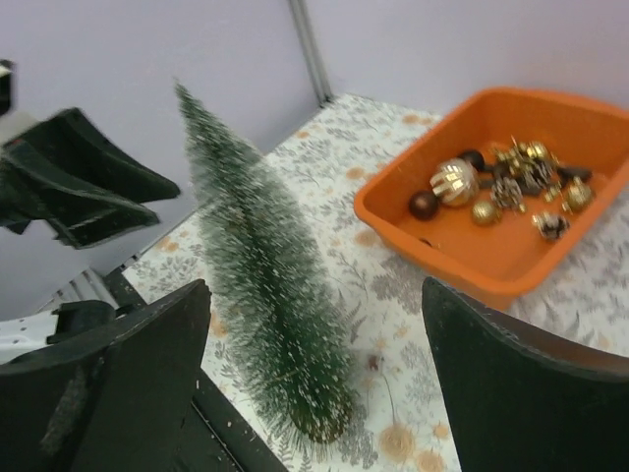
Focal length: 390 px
**Which is nearer to the camera, would you say: the spot at 168,239 or the spot at 451,19? Tell me briefly.**
Looks like the spot at 451,19.

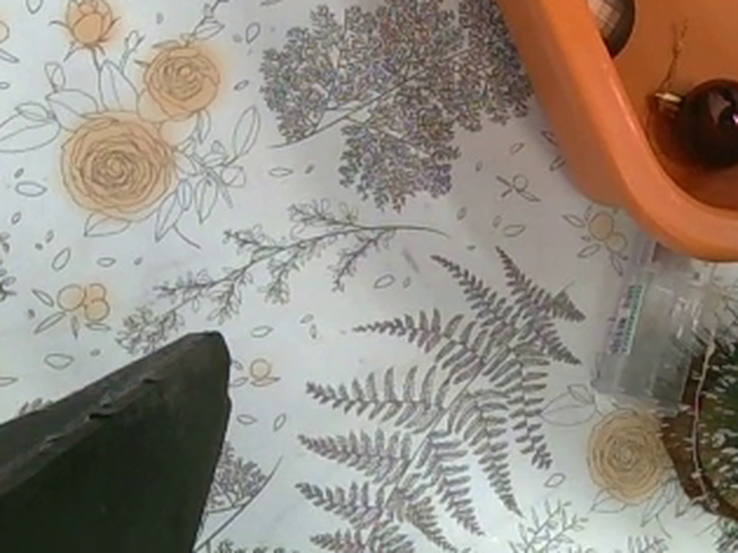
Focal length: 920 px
**Which is nearer to the camera, would you say: the spot at 359,162 or the spot at 675,202? Tell me briefly.**
Looks like the spot at 675,202.

